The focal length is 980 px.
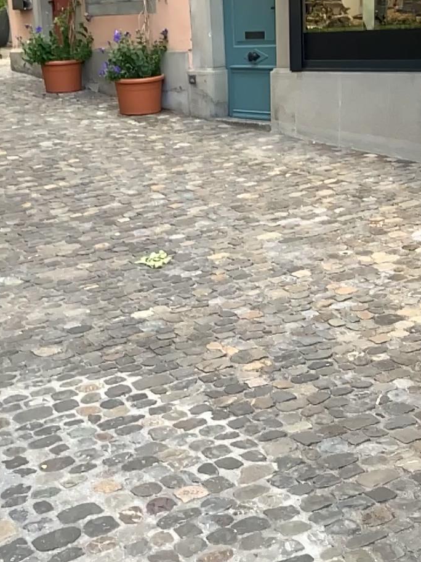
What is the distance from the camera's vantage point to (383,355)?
13.2ft

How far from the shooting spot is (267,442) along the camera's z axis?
10.9 ft

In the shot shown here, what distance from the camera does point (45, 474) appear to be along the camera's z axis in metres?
3.18

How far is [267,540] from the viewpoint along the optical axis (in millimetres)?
2777

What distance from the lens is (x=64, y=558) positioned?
272cm

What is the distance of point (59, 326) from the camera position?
4483mm

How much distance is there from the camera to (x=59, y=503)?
3.01 m

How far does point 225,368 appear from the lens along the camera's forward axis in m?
3.95
